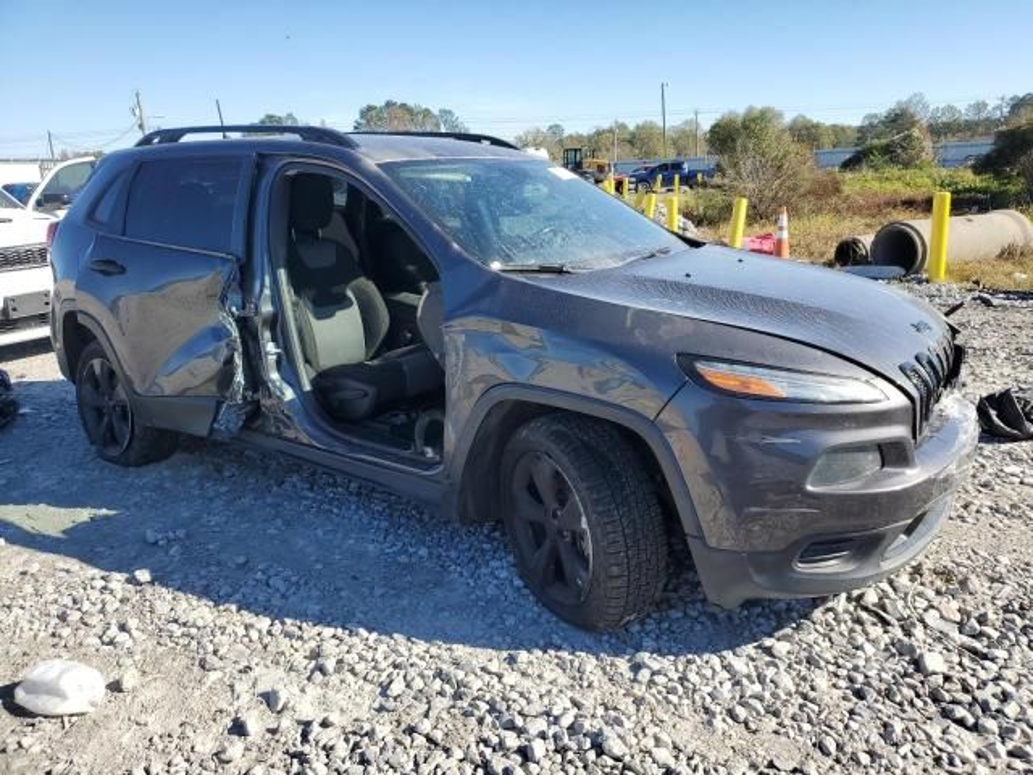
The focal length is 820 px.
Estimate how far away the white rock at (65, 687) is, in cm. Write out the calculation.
Endpoints: (13, 689), (105, 689)
Physical size: about 30.5 cm
Size in the image = 105 - 13 = 92 px
Distance from the camera = focal length * physical size / size in the image = 820 * 30.5 / 92 = 271.8 cm
